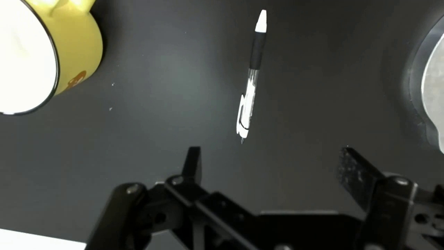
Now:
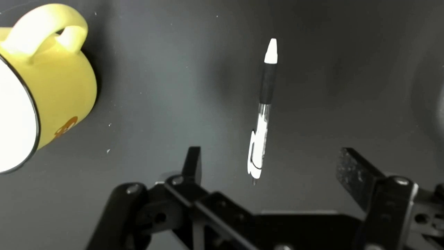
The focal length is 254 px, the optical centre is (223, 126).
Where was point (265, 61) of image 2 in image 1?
[256, 30]
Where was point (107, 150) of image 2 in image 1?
[110, 109]
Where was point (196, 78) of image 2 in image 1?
[193, 43]
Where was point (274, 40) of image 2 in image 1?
[264, 11]
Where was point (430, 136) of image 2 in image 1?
[396, 105]
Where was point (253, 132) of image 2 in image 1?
[242, 95]
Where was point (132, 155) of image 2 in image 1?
[133, 113]
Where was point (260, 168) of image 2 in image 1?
[247, 129]
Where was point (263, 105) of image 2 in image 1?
[253, 71]
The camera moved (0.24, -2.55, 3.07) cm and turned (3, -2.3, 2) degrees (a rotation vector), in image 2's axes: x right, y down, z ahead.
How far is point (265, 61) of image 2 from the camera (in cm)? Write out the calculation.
Same point in image 1: (256, 30)
Lens distortion: small
Corrected for the turn = (256, 30) rotated by (-3, 2.3, -2) degrees = (263, 43)
Shift in y = 43 - 61 = -18 px
Pixels from centre = 43 - 126 = -83 px
Depth = (focal length * move down - pixels from centre * move ahead) / shift = (254 * (-2.55) - (-83) * 3.07) / (-18) = (-647.7 - (-254.81)) / (-18) = -392.89 / (-18) = 21.8 cm
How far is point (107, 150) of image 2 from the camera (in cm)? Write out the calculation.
Same point in image 1: (110, 109)
Lens distortion: small
Corrected for the turn = (110, 109) rotated by (-3, 2.3, -2) degrees = (122, 126)
Shift in y = 126 - 150 = -24 px
Pixels from centre = 126 - 126 = 0 px
Depth = (focal length * move down - pixels from centre * move ahead) / shift = (254 * (-2.55) - 0 * 3.07) / (-24) = (-647.7 - 0) / (-24) = -647.7 / (-24) = 27.0 cm
